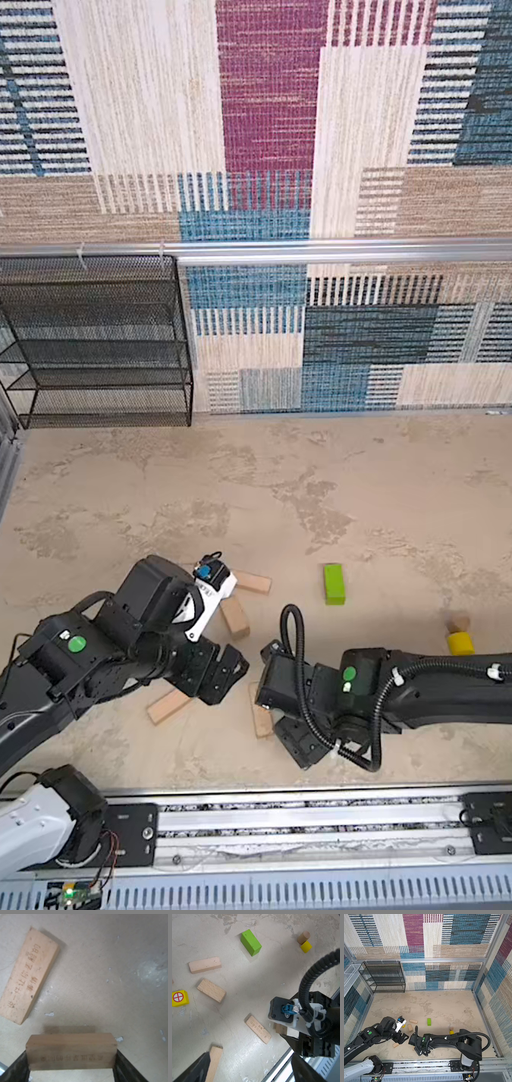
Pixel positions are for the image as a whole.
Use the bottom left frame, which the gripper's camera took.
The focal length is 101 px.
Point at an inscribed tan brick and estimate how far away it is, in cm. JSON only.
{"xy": [29, 976], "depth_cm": 8.4}
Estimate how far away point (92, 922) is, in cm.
8.8
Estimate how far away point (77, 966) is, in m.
0.096
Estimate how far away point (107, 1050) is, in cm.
8.1
